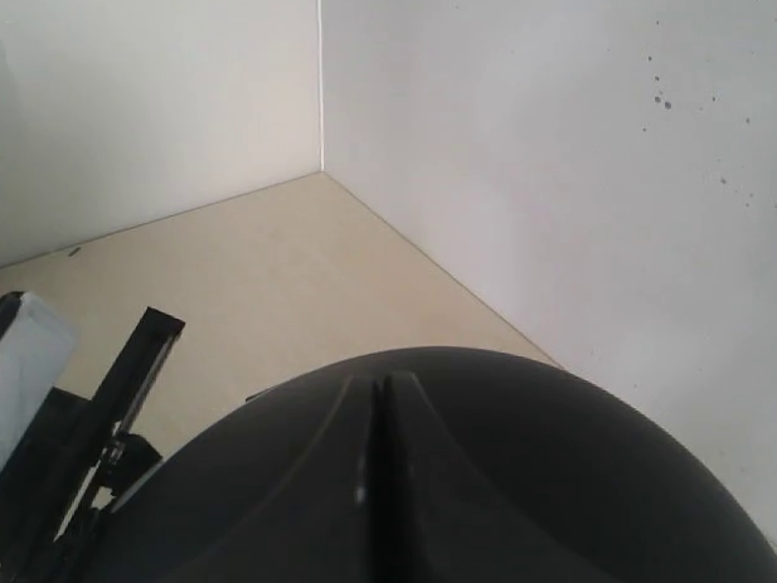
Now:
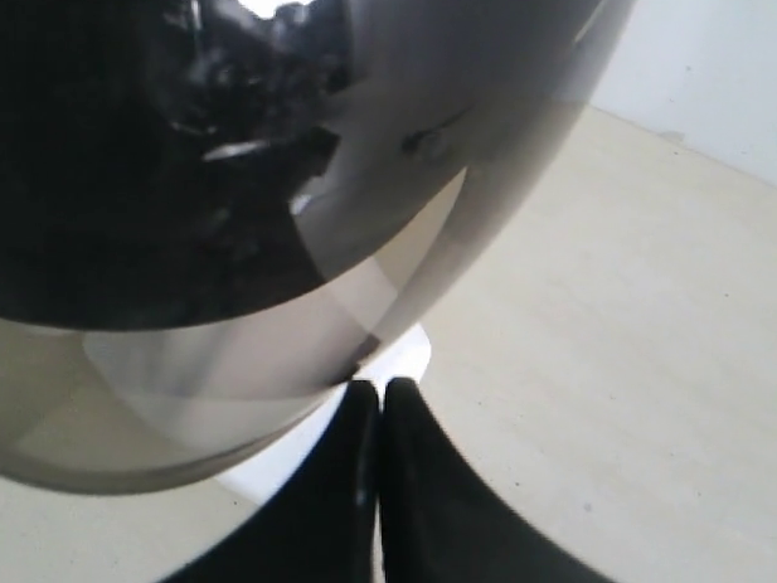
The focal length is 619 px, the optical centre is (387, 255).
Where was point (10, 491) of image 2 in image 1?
out of view
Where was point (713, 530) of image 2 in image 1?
out of view
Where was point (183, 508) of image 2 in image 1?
out of view
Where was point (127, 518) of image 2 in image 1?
out of view
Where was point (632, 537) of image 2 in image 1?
out of view
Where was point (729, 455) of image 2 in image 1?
out of view
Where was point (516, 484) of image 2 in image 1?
out of view
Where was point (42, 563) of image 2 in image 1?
out of view
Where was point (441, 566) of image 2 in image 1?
on the gripper
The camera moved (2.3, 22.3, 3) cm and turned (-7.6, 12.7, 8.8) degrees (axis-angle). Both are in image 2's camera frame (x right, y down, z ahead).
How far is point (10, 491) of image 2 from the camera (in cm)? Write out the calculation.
In image 1: out of view, so can't triangulate
Depth ≈ 31.3 cm
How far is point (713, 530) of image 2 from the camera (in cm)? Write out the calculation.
In image 1: out of view, so can't triangulate
Depth ≈ 32.4 cm
